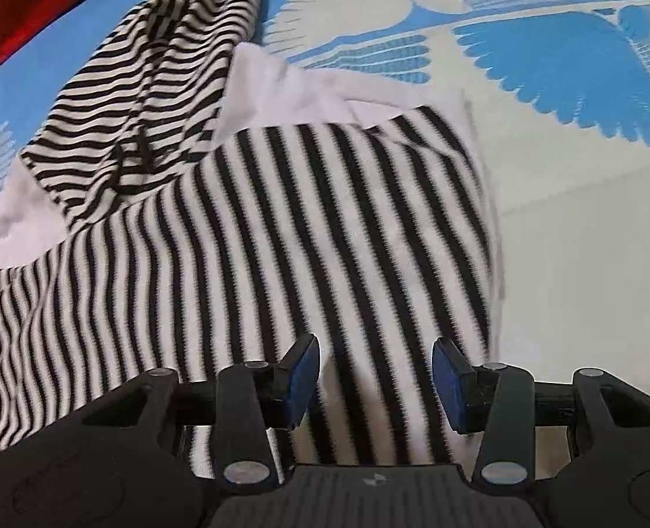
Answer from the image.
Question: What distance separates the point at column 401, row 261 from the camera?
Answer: Roughly 20.2cm.

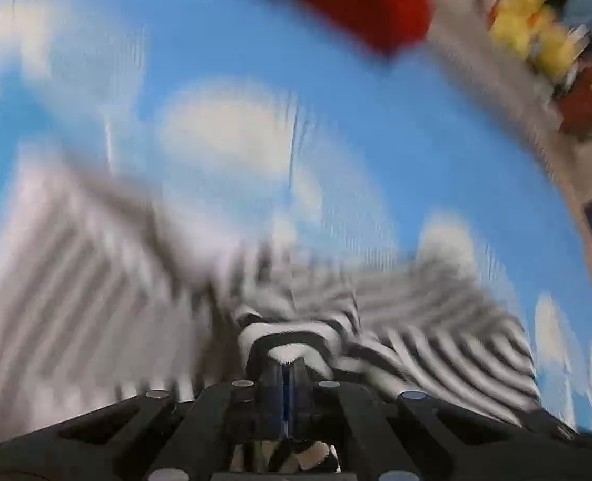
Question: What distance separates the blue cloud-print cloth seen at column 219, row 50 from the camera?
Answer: Roughly 40.0cm.

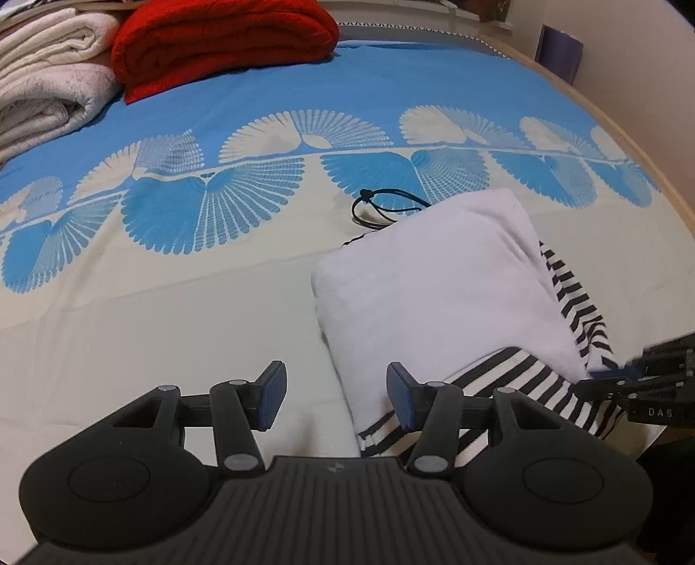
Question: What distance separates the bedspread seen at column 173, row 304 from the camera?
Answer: Roughly 30.4cm.

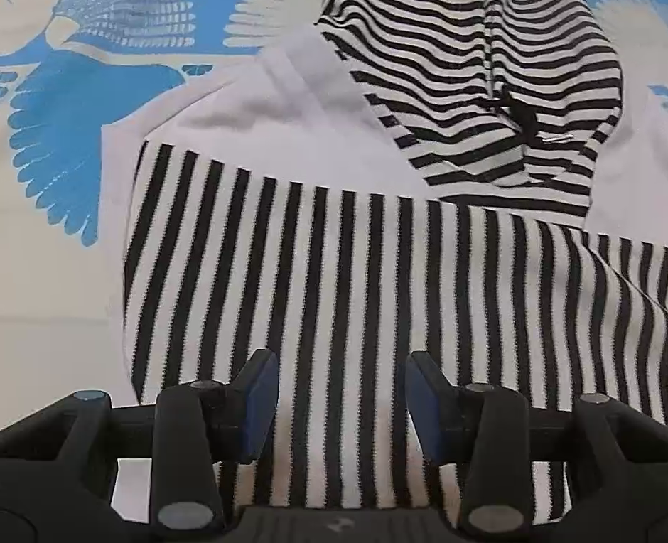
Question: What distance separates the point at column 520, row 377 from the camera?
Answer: Roughly 25.6cm.

